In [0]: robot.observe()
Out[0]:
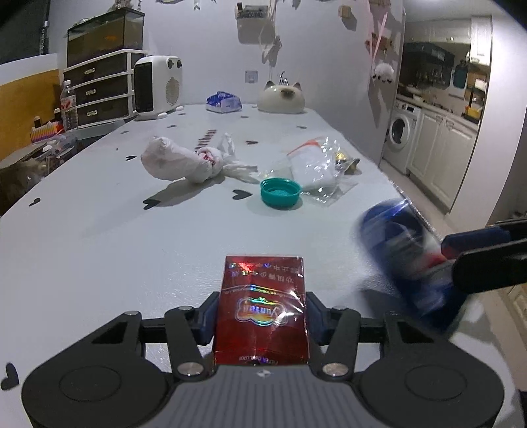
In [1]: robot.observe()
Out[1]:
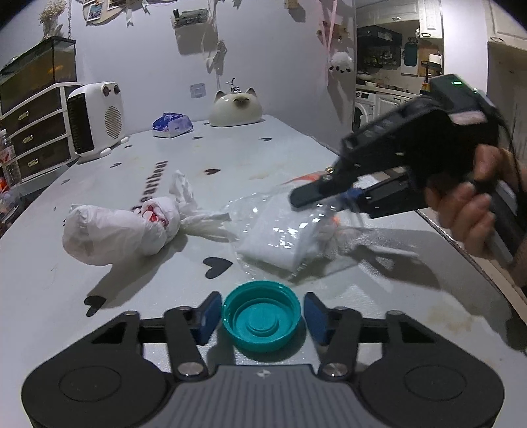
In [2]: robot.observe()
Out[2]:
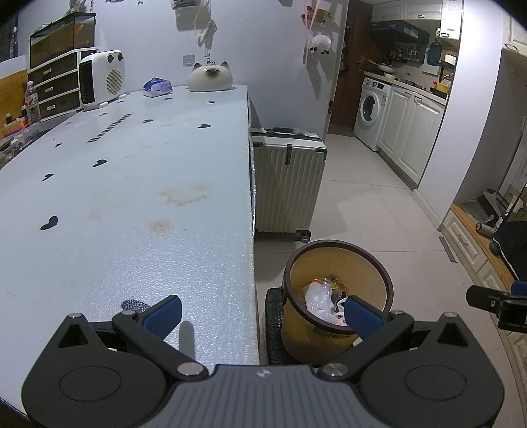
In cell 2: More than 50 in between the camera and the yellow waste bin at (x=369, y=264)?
nope
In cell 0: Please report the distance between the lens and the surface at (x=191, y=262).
Roughly 8.4 in from the viewpoint.
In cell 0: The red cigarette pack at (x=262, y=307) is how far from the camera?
That's 5.2 in.
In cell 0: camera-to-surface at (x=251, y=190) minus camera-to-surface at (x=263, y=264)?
The surface at (x=251, y=190) is farther by 6.5 in.
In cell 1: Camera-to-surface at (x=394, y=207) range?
About 7.6 in.
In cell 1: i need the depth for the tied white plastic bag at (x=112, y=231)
Somewhere near 6.5 in.
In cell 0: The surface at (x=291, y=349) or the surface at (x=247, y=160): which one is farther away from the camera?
The surface at (x=247, y=160), it's more distant.
